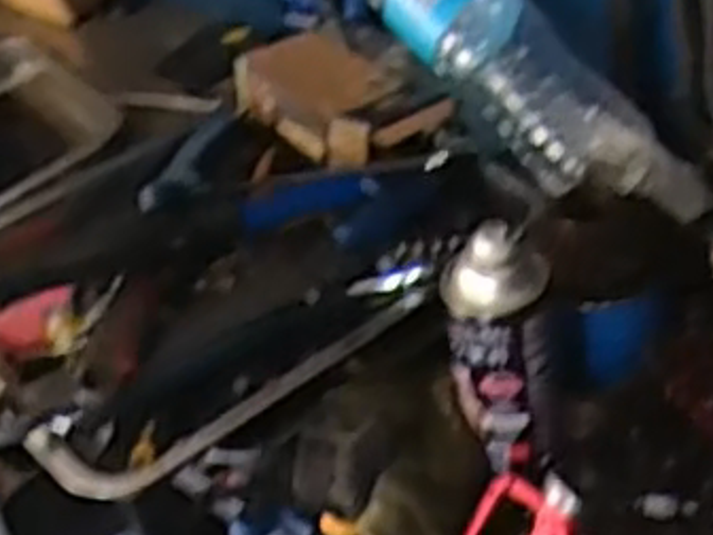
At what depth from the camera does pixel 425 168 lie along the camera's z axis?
0.881 metres

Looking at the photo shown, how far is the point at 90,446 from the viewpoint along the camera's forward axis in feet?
2.590

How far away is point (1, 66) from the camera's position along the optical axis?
1293 mm

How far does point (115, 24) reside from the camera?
56.08 inches

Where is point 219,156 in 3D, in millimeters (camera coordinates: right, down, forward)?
(-102, -84, 967)

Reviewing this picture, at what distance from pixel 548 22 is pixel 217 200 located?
281mm

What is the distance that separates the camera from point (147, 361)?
0.811m

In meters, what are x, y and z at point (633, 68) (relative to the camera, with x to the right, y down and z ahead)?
(0.202, -0.145, 0.879)

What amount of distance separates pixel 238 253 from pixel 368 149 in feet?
0.402

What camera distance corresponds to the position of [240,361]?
0.810m

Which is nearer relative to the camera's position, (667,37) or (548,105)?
(667,37)

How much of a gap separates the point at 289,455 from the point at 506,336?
0.564 ft

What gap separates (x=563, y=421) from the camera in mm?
809

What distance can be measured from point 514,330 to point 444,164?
220 mm

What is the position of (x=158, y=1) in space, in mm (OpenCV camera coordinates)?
(-213, -292, 1421)

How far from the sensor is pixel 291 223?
0.888m

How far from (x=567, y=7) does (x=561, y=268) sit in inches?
9.17

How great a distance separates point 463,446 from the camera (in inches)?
29.89

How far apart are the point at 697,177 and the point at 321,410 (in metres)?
0.333
